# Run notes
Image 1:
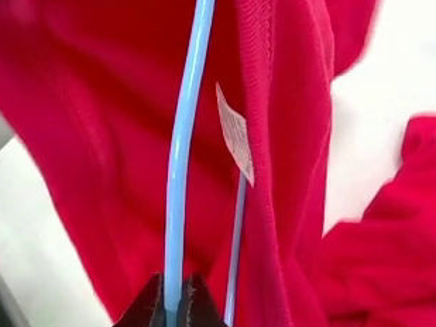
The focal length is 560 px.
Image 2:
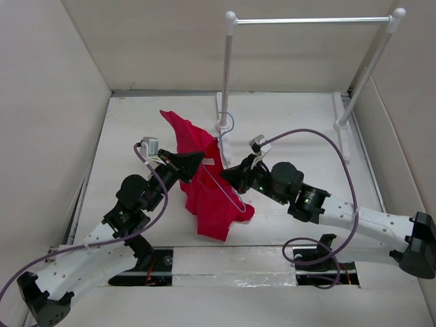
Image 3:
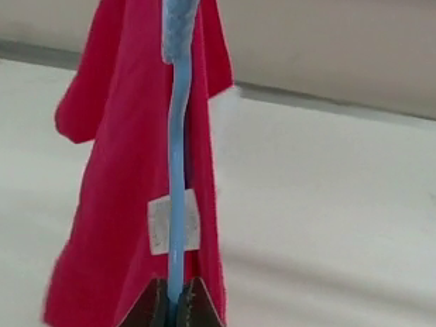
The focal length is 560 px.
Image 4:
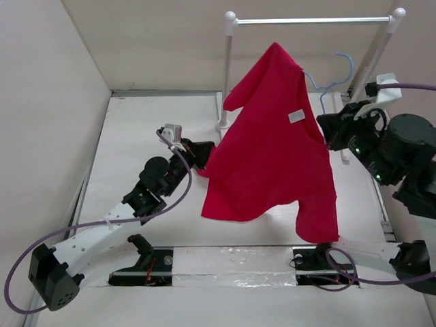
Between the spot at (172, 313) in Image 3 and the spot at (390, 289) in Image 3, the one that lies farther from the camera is the spot at (390, 289) in Image 3.
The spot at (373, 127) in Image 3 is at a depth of 81.4 cm.
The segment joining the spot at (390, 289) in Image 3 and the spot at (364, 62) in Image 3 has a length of 32.6 cm.
